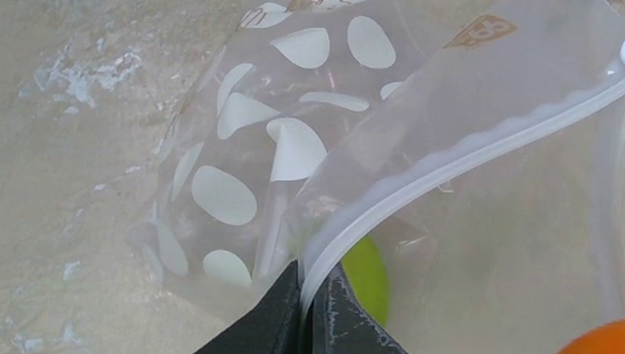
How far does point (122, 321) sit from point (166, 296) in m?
0.029

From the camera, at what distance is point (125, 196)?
0.358 m

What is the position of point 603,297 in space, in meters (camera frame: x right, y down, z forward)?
(0.181, 0.075, 0.343)

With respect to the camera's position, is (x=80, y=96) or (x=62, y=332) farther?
(x=80, y=96)

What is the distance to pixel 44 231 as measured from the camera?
13.99 inches

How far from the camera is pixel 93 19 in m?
0.377

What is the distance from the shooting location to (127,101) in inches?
14.47

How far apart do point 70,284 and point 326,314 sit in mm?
292

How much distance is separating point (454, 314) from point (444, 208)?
65 mm

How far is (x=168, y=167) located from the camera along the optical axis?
353 mm

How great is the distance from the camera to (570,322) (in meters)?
0.341

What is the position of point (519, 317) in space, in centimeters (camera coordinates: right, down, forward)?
(12.8, 8.6, 34.2)

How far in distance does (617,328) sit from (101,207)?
311mm

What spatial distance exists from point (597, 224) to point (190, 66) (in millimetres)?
279

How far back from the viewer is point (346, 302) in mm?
108

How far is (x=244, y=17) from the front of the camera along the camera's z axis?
36.8cm

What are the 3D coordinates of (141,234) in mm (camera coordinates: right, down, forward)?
(-104, 35, 354)

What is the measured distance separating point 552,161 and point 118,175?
0.903 feet

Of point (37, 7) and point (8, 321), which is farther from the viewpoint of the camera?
point (37, 7)

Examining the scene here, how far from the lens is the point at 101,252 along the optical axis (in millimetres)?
353

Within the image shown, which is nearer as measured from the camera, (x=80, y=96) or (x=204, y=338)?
(x=204, y=338)
